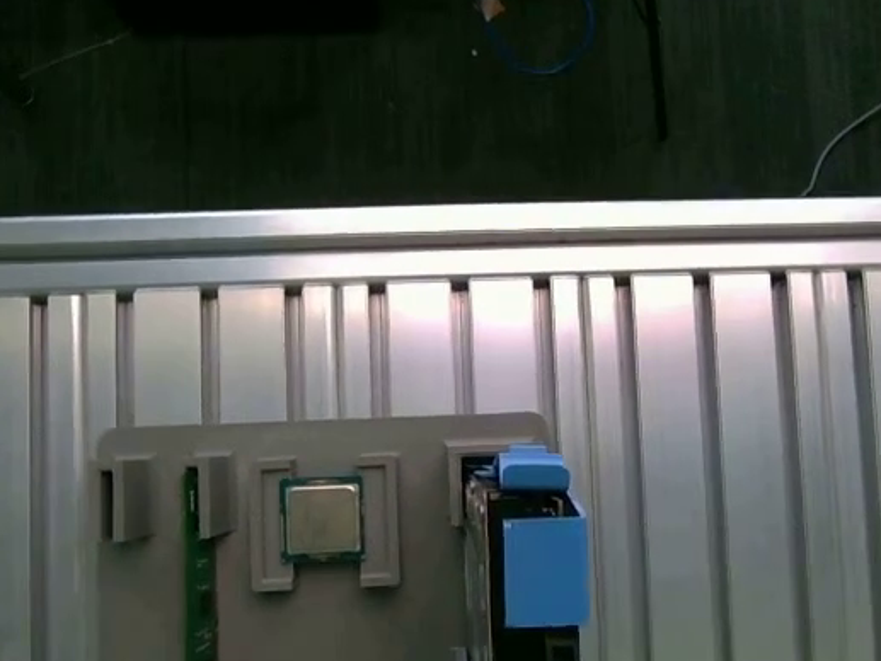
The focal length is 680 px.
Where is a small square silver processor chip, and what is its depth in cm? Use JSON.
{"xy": [321, 510], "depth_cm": 28.9}
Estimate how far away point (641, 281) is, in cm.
32.5
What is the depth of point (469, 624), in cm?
28.9
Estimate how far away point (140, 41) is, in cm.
112.9
